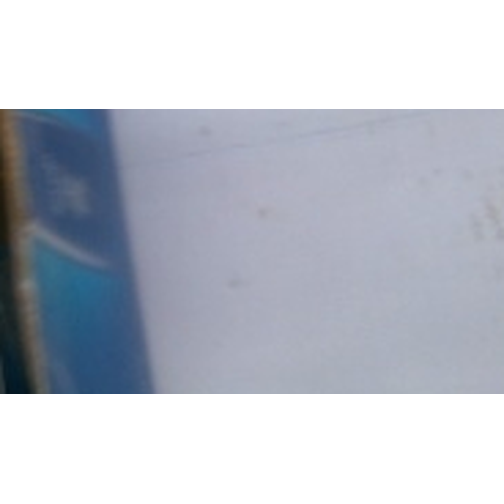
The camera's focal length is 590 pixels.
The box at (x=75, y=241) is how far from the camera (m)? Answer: 0.206
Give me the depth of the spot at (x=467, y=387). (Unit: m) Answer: 0.328
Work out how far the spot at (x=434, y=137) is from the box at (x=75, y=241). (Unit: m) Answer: 0.212
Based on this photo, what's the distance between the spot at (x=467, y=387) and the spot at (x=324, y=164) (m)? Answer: 0.142
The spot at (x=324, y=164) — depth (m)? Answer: 0.329
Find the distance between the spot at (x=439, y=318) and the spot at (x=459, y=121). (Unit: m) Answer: 0.107
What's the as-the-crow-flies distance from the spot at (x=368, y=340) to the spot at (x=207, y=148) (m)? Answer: 0.137
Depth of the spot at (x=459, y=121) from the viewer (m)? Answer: 0.333
